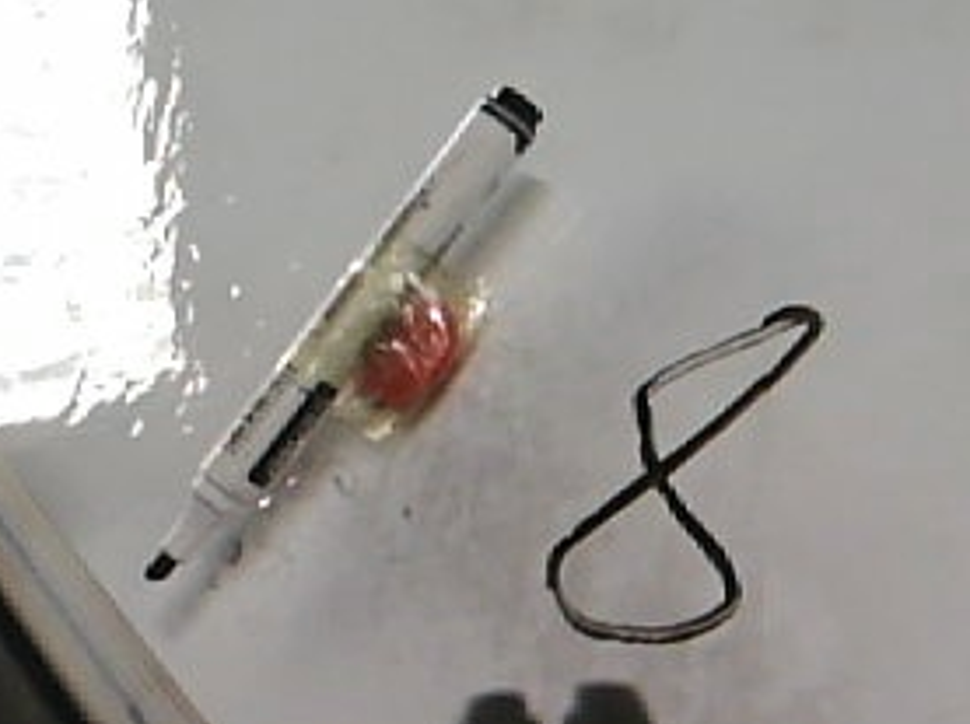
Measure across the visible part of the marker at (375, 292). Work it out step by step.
Physical size ≈ 14.2 cm
Edges: (164, 575), (521, 99)
Size in pixels = √((521 - 164)² + (575 - 99)²) = 595 px
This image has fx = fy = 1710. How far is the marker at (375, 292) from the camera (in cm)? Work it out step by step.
Depth = focal length · physical size / size in pixels = 1710 · 14.2 / 595 = 40.8 cm
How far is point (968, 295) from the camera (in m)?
0.323
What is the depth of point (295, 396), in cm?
38.9
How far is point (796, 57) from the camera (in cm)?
38.4
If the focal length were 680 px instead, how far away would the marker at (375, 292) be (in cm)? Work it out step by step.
Depth = focal length · physical size / size in pixels = 680 · 14.2 / 595 = 16.2 cm
